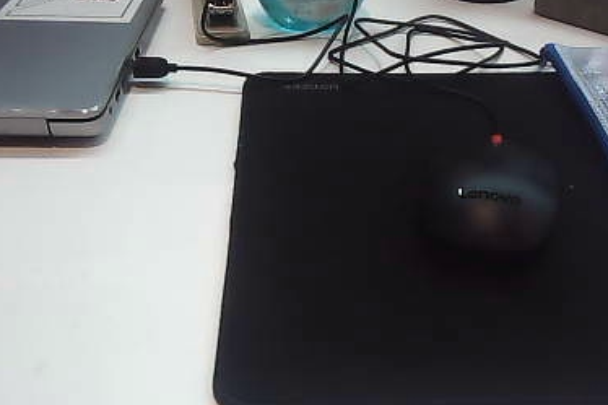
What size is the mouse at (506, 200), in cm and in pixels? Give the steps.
Real span: about 5.7 cm
Edges: (433, 175), (554, 216)
Span in pixels = sqrt((554 - 433)^2 + (216 - 175)^2) = 128 px
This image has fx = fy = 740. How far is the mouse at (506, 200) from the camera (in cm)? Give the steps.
Distance from the camera = focal length * real span / span in pixels = 740 * 5.7 / 128 = 33.0 cm
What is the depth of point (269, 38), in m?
0.540
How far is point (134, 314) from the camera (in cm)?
30.2
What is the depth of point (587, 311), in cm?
30.6
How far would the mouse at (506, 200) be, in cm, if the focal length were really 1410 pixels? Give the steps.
Distance from the camera = focal length * real span / span in pixels = 1410 * 5.7 / 128 = 62.8 cm
